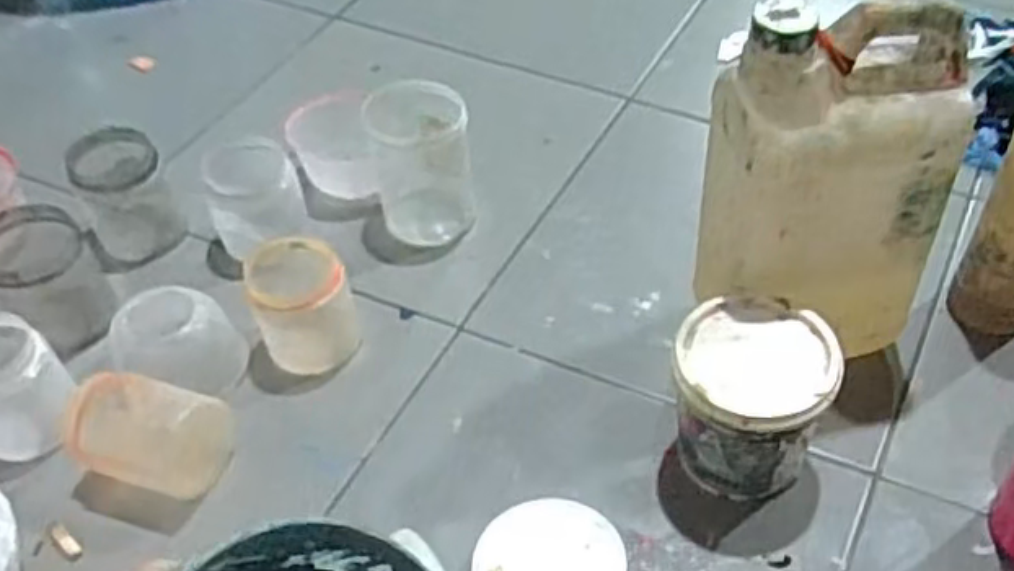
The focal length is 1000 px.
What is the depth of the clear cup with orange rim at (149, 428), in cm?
81.1
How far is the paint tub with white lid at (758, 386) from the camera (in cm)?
81.2
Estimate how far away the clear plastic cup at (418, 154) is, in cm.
98.7
